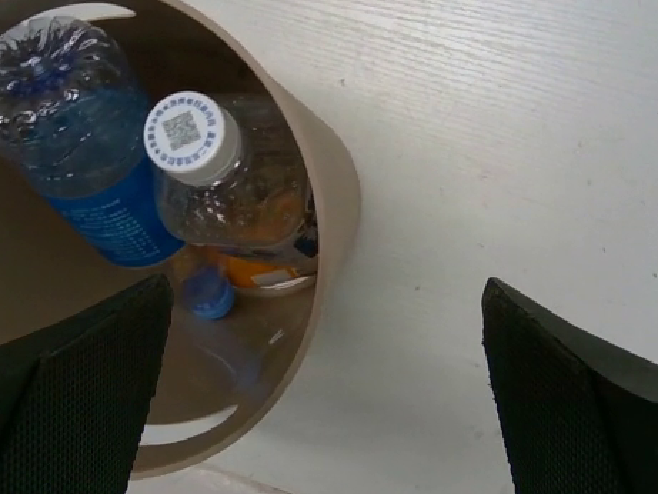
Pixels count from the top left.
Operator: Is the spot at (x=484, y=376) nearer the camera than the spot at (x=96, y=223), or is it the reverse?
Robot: spot at (x=96, y=223)
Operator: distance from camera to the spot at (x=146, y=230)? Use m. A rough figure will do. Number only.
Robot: 0.27
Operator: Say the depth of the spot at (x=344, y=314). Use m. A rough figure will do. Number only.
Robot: 0.45
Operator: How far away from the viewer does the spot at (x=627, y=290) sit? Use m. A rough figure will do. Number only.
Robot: 0.41
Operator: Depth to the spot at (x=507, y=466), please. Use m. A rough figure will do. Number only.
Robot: 0.45
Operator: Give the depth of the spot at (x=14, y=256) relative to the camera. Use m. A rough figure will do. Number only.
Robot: 0.29
